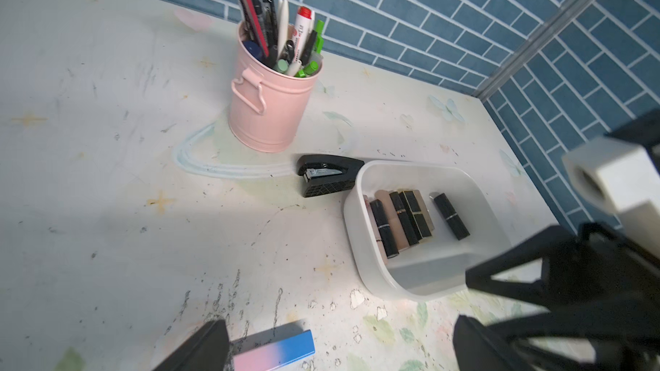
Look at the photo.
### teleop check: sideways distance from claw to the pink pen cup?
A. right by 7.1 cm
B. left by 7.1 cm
B. left by 7.1 cm

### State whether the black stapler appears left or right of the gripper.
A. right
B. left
B. left

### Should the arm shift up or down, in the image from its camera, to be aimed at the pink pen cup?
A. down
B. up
B. up

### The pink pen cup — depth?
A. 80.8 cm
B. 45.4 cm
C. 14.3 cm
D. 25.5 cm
D. 25.5 cm

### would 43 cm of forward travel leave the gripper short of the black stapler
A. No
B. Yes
A. No

